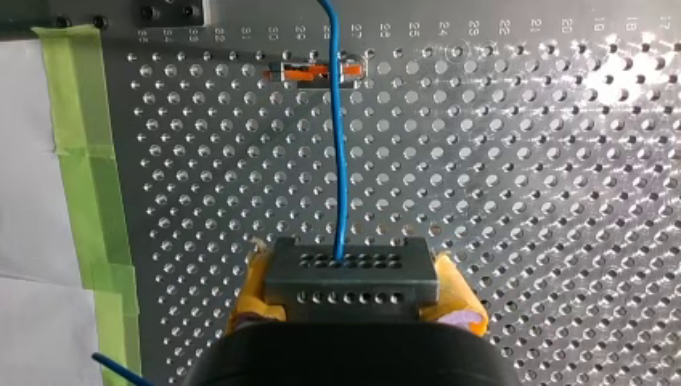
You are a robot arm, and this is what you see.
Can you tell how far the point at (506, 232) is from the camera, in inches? 14 inches
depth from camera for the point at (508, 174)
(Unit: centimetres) 35 centimetres
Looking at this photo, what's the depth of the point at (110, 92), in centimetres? 38 centimetres
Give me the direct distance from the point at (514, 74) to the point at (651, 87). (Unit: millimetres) 89 millimetres
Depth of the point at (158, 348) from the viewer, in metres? 0.44 metres
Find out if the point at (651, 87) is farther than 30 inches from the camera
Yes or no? no
